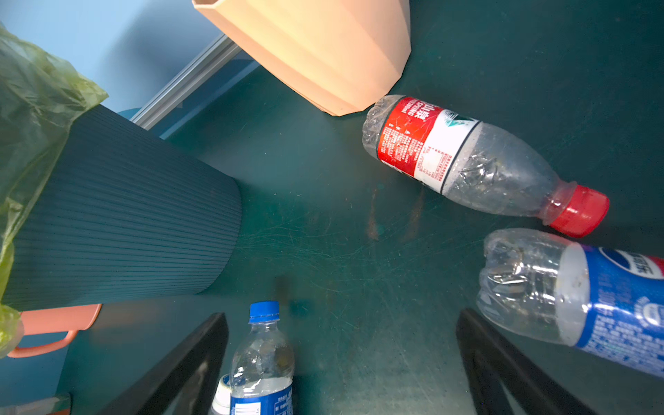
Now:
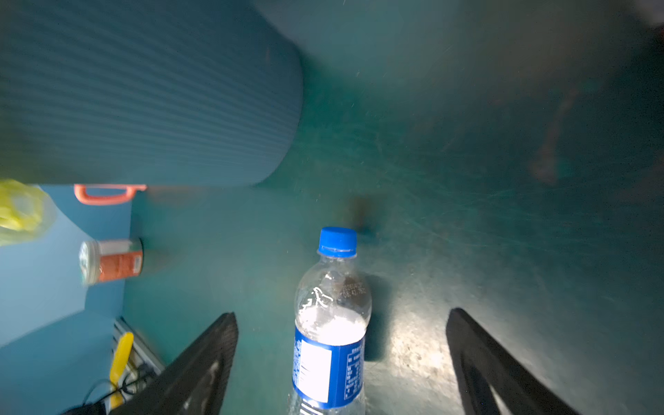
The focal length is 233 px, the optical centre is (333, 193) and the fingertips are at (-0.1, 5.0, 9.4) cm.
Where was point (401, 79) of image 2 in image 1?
[299, 193]
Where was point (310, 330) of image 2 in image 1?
[243, 391]
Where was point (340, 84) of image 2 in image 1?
[265, 201]
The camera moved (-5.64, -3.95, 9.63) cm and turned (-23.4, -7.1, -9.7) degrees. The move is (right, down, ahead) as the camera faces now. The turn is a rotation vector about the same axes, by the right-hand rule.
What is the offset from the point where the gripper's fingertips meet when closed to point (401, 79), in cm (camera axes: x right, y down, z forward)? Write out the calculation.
Same point in image 1: (299, 193)
Lens distortion: small
With the camera's turn undone = (299, 193) rotated by (23.4, 7.1, 9.7) degrees = (336, 89)
Parallax in x = 336 − 401 = -65 px
Pixels from centre = 336 − 333 = 3 px
Depth = (focal length × move right − pixels from centre × move ahead) / parallax = (233 × (-5.64) − 3 × 9.63) / (-65) = (-1314.12 − 28.89) / (-65) = -1343.01 / (-65) = 20.7 cm
Right of the camera ≈ 6.0 cm
Down from the camera ≈ -9.5 cm
From the fingertips = (right, down, depth) − fingertips = (6.0, -9.5, 20.7) − (-0.1, 5.0, 9.4) = (6.1, -14.5, 11.3) cm
Between the fingers? no
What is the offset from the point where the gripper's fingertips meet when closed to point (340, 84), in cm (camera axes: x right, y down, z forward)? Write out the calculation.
Same point in image 1: (265, 201)
Lens distortion: small
With the camera's turn undone = (265, 201) rotated by (23.4, 7.1, 9.7) degrees = (299, 93)
Parallax in x = 299 − 340 = -41 px
Pixels from centre = 299 − 333 = -34 px
Depth = (focal length × move right − pixels from centre × move ahead) / parallax = (233 × (-5.64) − (-34) × 9.63) / (-41) = (-1314.12 − (-327.42)) / (-41) = -986.7 / (-41) = 24.1 cm
Right of the camera ≈ 0.6 cm
Down from the camera ≈ -10.5 cm
From the fingertips = (right, down, depth) − fingertips = (0.6, -10.5, 24.1) − (-0.1, 5.0, 9.4) = (0.7, -15.5, 14.7) cm
Between the fingers? no
